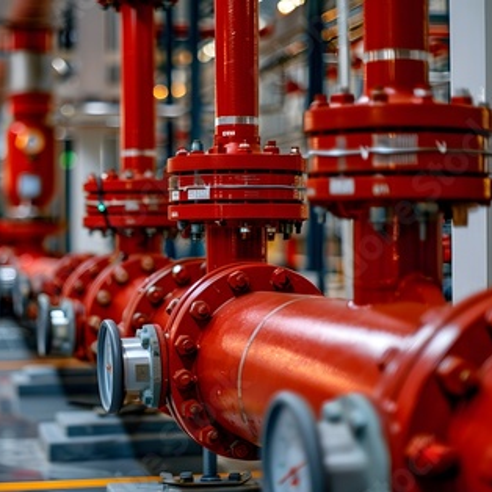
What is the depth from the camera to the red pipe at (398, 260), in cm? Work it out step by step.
Edges: (353, 262), (441, 262)
Real span across the view ≈ 18.9 cm
Apparent span = 441 - 353 = 88 px
Focal length ≈ 1010 px
Depth = focal length × real span / apparent span = 1010 × 18.9 / 88 = 216.9 cm
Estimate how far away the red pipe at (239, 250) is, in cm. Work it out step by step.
Edges: (206, 247), (266, 247)
Real span across the view ≈ 19.6 cm
Apparent span = 266 - 206 = 60 px
Depth = focal length × real span / apparent span = 1010 × 19.6 / 60 = 329.9 cm
